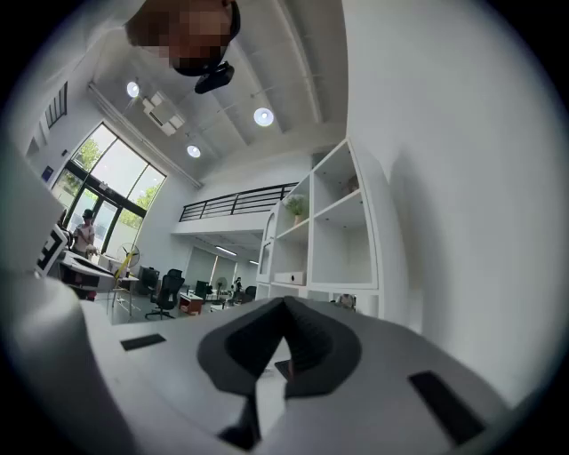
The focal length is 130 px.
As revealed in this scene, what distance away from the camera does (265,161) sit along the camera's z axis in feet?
13.630

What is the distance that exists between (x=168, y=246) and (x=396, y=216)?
631.1 cm

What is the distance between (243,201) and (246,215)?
0.756 meters

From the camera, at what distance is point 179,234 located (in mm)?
4261

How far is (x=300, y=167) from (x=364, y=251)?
11.609ft

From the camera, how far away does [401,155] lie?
47.6 centimetres

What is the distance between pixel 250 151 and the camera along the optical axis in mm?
4667

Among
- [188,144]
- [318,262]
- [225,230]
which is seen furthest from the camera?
[188,144]

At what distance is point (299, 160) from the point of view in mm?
3712

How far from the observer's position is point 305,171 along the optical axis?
351.8 cm

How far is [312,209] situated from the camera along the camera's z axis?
0.641m

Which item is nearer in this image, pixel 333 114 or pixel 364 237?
pixel 364 237

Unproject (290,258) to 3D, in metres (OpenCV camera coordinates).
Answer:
(0.034, 0.220, 0.962)

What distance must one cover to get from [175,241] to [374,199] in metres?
6.314

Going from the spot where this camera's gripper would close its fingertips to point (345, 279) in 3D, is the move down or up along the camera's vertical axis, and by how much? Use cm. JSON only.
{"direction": "down", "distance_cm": 19.8}

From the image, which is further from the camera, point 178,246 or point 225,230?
point 178,246

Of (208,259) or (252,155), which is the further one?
(208,259)

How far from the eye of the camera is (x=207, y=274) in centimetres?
587.1

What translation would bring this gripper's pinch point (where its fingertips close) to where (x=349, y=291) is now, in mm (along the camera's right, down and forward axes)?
(192, 128, 238)

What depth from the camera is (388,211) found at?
16.45 inches

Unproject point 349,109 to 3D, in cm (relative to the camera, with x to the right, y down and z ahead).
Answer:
(84.4, -155.8, 132.0)

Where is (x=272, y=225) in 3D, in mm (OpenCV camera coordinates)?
(-114, -25, 1157)

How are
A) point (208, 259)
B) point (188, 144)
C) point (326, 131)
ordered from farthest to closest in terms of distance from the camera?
point (208, 259) → point (188, 144) → point (326, 131)

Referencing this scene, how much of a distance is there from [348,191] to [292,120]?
15.941 feet

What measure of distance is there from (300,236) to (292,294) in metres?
0.414

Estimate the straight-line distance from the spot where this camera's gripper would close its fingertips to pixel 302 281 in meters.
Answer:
0.476

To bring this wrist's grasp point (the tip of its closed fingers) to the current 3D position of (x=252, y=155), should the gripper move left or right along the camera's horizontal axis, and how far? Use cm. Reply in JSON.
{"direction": "left", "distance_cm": 122.8}
